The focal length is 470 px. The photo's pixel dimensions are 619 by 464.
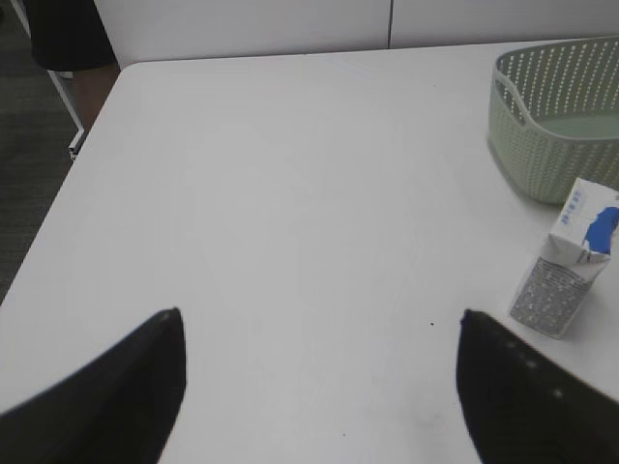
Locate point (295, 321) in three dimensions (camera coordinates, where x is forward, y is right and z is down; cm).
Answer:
(39.3, -1.4, 8.5)

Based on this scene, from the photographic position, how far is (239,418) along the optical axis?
1.125ft

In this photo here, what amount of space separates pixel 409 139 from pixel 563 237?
0.857 ft

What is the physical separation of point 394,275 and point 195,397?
0.190 m

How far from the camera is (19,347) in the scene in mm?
390

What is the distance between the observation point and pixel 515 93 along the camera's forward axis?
1.435 ft

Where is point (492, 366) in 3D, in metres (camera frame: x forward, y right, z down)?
(0.097, 0.037, 0.030)

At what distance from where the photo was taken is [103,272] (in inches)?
17.23

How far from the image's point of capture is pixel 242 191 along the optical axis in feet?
1.644

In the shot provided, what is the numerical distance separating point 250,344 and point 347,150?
0.255 meters

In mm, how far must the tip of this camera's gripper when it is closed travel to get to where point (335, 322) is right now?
276

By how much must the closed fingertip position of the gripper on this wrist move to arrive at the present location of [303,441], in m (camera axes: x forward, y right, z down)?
(0.210, -0.009, 0.122)

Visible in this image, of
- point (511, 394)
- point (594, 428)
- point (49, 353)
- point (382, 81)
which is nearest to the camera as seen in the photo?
point (594, 428)

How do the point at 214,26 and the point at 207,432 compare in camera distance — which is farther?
the point at 214,26

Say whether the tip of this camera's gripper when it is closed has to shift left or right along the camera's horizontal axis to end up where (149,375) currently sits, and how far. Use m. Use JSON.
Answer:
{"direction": "left", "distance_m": 0.036}

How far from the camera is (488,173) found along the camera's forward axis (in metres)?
0.498

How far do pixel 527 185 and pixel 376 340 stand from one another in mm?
211

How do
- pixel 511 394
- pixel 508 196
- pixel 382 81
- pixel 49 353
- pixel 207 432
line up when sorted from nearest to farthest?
pixel 511 394 < pixel 207 432 < pixel 49 353 < pixel 508 196 < pixel 382 81

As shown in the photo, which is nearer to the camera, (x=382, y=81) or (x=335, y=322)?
(x=335, y=322)

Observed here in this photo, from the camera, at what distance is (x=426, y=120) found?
567 millimetres

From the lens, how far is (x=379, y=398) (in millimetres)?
347

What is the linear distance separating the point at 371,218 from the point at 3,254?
1302 mm

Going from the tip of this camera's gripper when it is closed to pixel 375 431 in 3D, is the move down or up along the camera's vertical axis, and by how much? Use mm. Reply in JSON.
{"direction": "down", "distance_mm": 116}

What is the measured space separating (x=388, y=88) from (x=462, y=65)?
0.116 metres

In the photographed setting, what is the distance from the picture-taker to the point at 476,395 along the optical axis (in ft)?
0.348

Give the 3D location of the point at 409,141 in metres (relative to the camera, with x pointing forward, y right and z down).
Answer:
(0.542, 0.111, -0.088)

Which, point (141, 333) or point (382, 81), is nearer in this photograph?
point (141, 333)
